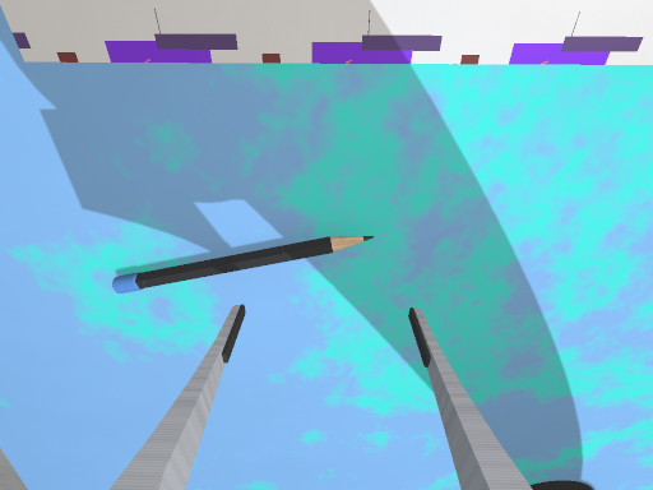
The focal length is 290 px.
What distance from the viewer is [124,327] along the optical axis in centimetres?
15.4

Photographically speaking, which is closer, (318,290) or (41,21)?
(41,21)

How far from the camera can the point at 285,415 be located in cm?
19.5

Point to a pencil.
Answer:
(235, 263)

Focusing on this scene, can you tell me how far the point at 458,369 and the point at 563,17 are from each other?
16.9 cm

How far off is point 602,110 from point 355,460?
25.9cm

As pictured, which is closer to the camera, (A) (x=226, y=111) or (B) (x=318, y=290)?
(A) (x=226, y=111)

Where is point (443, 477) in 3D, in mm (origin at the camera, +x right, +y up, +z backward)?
(98, -194, -242)

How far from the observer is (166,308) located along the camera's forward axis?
14.8 centimetres

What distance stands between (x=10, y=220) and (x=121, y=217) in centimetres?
4.7

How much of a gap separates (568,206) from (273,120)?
0.419ft

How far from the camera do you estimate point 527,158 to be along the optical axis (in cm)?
11.4

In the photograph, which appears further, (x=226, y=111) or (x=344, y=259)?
(x=344, y=259)

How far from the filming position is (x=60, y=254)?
131mm

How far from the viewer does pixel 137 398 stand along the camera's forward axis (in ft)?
0.601

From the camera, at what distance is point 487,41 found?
95 millimetres

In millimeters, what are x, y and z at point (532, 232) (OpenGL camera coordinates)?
(93, 5, -130)

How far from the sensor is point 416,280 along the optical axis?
14.2 cm
